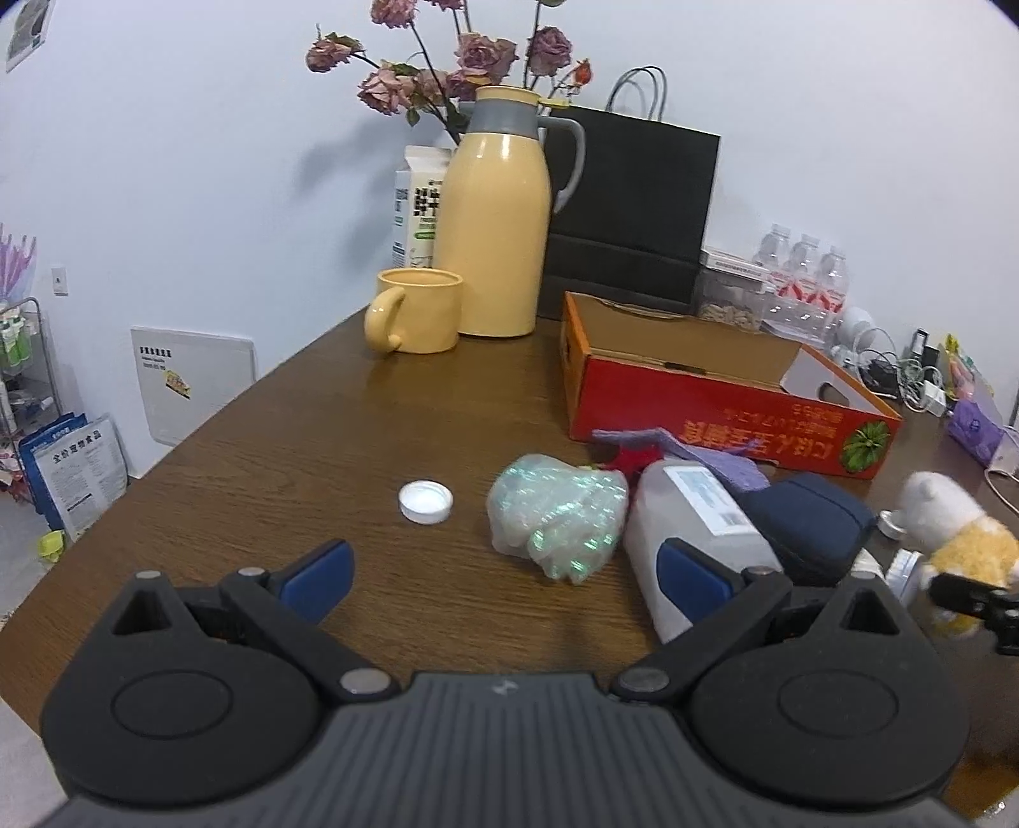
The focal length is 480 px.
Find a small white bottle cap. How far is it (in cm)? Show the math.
Position in the image: (426, 501)
Endpoints: (399, 502), (452, 502)
Span in pixels = 452 - 399 = 53 px
Physical span ~ 3.1 cm
Depth = focal length * physical span / span in pixels = 480 * 3.1 / 53 = 28.1 cm
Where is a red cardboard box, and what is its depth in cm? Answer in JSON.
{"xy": [723, 386], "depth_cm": 33.4}
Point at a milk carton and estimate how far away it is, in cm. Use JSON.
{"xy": [419, 179], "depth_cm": 56.4}
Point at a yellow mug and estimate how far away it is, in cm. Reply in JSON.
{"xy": [412, 314], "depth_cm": 47.5}
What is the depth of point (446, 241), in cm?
53.0
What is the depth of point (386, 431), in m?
0.351
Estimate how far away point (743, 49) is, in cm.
54.1
